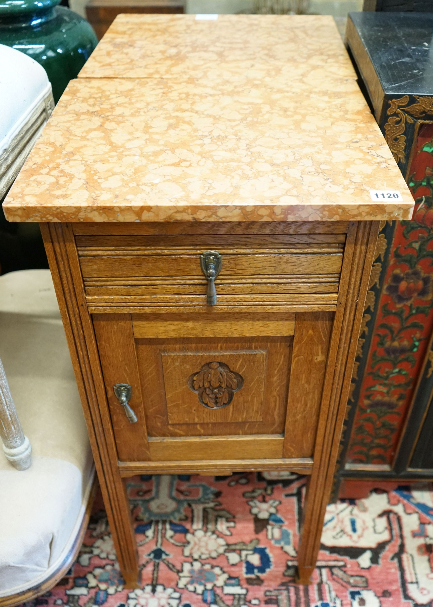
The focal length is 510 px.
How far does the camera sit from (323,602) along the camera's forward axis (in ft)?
3.59

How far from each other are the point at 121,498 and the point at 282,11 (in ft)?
5.28

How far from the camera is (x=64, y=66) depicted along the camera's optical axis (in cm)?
104

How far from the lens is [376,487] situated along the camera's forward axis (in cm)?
130

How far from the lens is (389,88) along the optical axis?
0.72 metres

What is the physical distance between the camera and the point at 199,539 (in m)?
1.21

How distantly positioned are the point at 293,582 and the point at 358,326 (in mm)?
701

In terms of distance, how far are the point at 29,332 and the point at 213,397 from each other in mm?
492

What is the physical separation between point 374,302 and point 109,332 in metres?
0.48

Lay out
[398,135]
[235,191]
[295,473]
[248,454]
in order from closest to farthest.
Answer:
[235,191], [398,135], [248,454], [295,473]

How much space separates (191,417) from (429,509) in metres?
0.77

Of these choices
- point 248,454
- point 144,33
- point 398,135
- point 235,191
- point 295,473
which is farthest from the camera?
point 295,473

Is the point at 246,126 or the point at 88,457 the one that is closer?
the point at 246,126

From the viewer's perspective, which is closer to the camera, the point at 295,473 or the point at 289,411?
the point at 289,411

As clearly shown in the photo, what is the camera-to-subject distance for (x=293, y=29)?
107cm

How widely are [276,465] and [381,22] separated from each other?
2.71ft

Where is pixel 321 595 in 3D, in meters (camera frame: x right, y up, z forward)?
(0.23, -0.63, 1.11)

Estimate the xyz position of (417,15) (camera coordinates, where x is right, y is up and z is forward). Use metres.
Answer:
(0.38, 0.55, 0.98)

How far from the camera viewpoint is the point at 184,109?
0.79 m

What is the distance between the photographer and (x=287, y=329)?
2.44ft

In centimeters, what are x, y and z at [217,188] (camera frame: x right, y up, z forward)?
(0, 14, 62)

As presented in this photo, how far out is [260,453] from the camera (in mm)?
896

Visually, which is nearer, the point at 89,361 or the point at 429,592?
the point at 89,361
